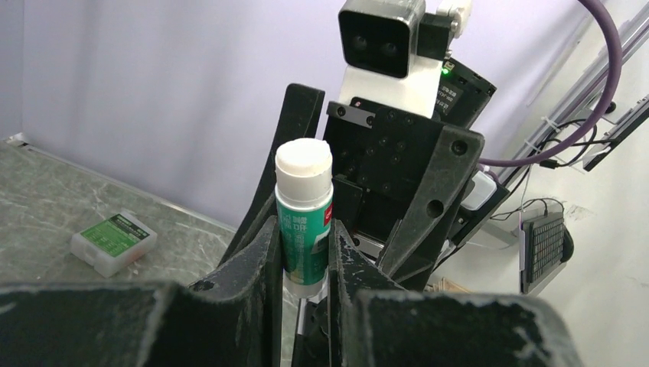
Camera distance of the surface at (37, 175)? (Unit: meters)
0.662m
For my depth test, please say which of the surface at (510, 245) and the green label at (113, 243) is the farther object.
the surface at (510, 245)
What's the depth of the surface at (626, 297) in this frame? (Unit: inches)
49.7in
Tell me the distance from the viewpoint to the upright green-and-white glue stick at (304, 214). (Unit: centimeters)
10.4cm
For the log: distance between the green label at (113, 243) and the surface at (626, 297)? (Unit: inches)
67.6in
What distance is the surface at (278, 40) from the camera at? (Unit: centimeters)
63.8cm
